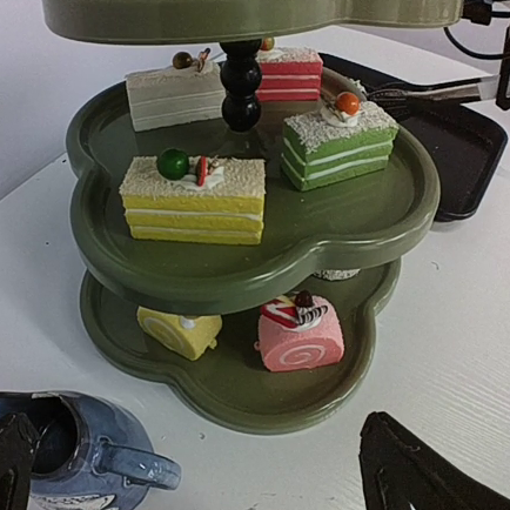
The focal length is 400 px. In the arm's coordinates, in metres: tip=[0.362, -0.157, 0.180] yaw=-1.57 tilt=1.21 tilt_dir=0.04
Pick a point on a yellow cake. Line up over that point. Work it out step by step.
Yellow cake: pixel (185, 335)
Going straight down, the gripper lands at: (231, 503)
Gap right in the image ≈ -0.025 m
Gap up in the image ≈ 0.109 m
Image right, in the arm's axes = (cos(yaw), sin(yaw)) = (cos(-1.57), sin(-1.57)) = (0.001, -1.000)
Image up, in the arm's axes = (-sin(yaw), cos(yaw)) = (1.000, 0.001)
Move = gap right × image right + gap up × image up = -0.025 × (0.001, -1.000) + 0.109 × (1.000, 0.001) = (0.109, 0.025) m
New position = tip + move = (0.362, -0.157) + (0.109, 0.025) = (0.471, -0.132) m
Length of the move = √(0.109² + 0.025²) = 0.112 m
Already lined up (within 0.02 m)? 0.112 ≥ 0.02, so no
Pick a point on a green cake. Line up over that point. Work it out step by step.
Green cake: pixel (334, 146)
Going straight down, the gripper lands at: (231, 503)
Gap right in the image ≈ 0.070 m
Gap up in the image ≈ 0.144 m
Image right, in the arm's axes = (cos(yaw), sin(yaw)) = (cos(-1.57), sin(-1.57)) = (0.001, -1.000)
Image up, in the arm's axes = (-sin(yaw), cos(yaw)) = (1.000, 0.001)
Move = gap right × image right + gap up × image up = 0.070 × (0.001, -1.000) + 0.144 × (1.000, 0.001) = (0.144, -0.070) m
New position = tip + move = (0.362, -0.157) + (0.144, -0.070) = (0.506, -0.227) m
Length of the move = √(0.144² + (-0.070)²) = 0.160 m
Already lined up (within 0.02 m)? 0.160 ≥ 0.02, so no
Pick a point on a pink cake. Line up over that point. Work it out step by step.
Pink cake: pixel (295, 341)
Going straight down, the gripper lands at: (231, 503)
Gap right in the image ≈ 0.048 m
Gap up in the image ≈ 0.096 m
Image right, in the arm's axes = (cos(yaw), sin(yaw)) = (cos(-1.57), sin(-1.57)) = (0.001, -1.000)
Image up, in the arm's axes = (-sin(yaw), cos(yaw)) = (1.000, 0.001)
Move = gap right × image right + gap up × image up = 0.048 × (0.001, -1.000) + 0.096 × (1.000, 0.001) = (0.096, -0.048) m
New position = tip + move = (0.362, -0.157) + (0.096, -0.048) = (0.458, -0.205) m
Length of the move = √(0.096² + (-0.048)²) = 0.107 m
Already lined up (within 0.02 m)? 0.107 ≥ 0.02, so no
